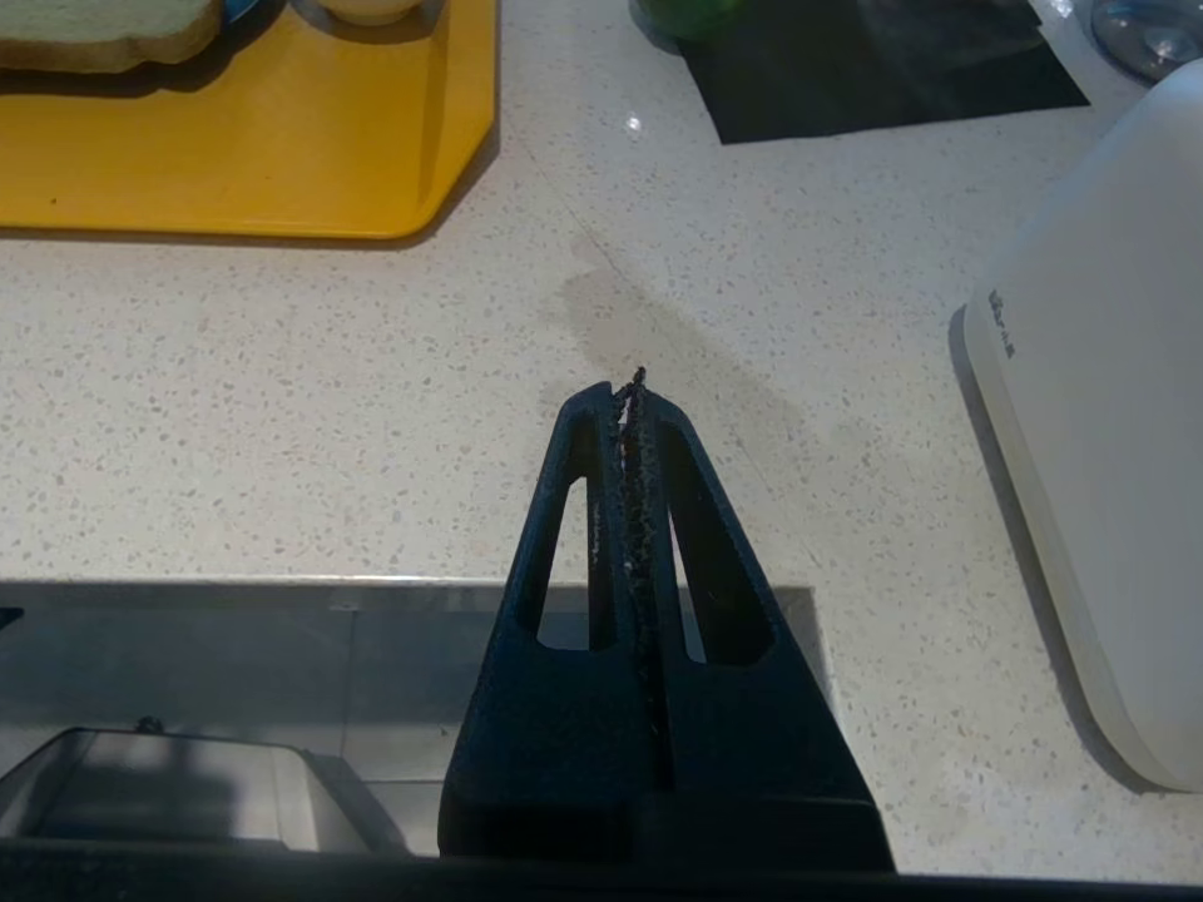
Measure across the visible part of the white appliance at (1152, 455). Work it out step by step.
True size ≈ 24.4 cm
Endpoints: (1152, 90), (1152, 779)
Apparent size = 779 - 90 = 689 px
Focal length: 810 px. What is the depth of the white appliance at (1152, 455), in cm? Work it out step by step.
Depth = focal length · true size / apparent size = 810 · 24.4 / 689 = 28.7 cm
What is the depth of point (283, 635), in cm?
115.6
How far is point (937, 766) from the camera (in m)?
0.31
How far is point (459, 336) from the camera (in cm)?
38.6
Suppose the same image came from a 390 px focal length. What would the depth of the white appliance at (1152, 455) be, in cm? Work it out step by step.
Depth = focal length · true size / apparent size = 390 · 24.4 / 689 = 13.8 cm
